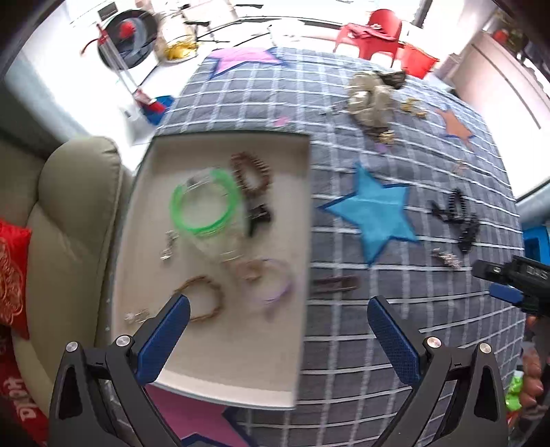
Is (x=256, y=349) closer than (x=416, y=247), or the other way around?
(x=256, y=349)

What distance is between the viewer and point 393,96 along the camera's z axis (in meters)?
0.303

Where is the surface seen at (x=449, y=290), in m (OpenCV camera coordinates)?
(0.233, 0.075, 0.211)

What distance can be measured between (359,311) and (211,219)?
19.3 centimetres

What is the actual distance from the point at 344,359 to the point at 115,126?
4.259ft

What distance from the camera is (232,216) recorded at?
23.0cm

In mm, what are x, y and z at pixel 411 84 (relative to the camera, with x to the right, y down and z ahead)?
(315, -353, 326)

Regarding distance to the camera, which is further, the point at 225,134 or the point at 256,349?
the point at 225,134

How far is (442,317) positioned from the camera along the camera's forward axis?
202 millimetres

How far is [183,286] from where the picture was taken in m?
0.208

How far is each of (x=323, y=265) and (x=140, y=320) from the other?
22.3 centimetres

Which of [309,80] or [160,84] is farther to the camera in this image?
[160,84]

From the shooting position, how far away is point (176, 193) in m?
0.225

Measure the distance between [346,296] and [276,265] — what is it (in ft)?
0.271

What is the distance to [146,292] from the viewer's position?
0.208 m

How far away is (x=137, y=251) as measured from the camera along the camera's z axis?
0.721ft

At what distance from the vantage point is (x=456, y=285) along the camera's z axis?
0.212 m

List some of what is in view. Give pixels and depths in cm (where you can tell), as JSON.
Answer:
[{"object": "dark bar clip", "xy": [335, 284], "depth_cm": 21.6}, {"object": "black clip", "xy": [258, 218], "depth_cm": 21.7}, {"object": "shallow white tray", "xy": [213, 361], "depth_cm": 19.2}, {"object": "desk", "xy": [344, 103], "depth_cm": 28.7}, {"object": "brown bead bracelet", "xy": [253, 174]}, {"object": "tan braided bracelet", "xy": [206, 297]}]
